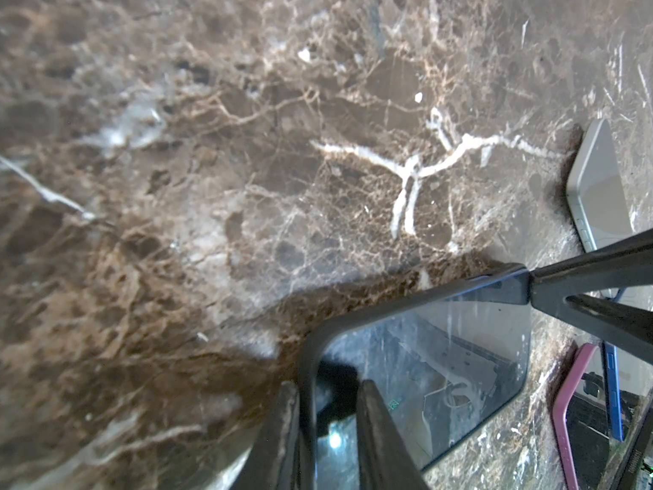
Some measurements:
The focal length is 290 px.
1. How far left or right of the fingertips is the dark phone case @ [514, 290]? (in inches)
3.9 inches right.
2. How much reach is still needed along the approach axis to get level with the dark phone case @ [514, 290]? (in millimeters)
About 59 millimeters.
